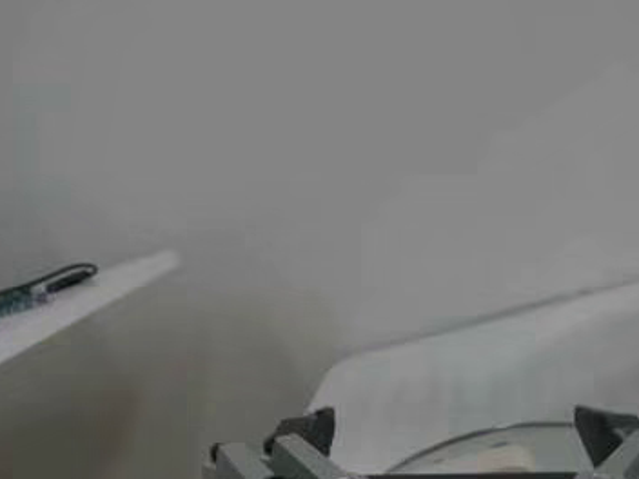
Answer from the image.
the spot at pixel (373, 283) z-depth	766 mm
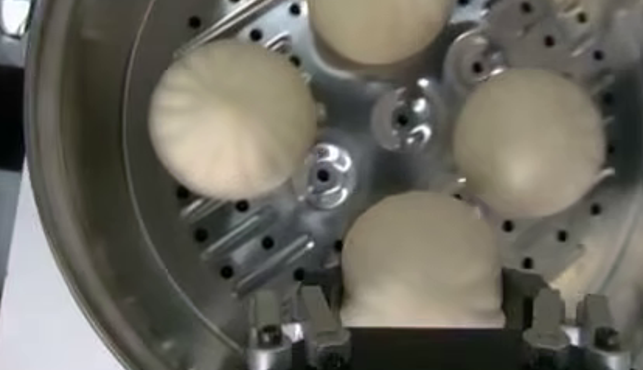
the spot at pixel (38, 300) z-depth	427 mm
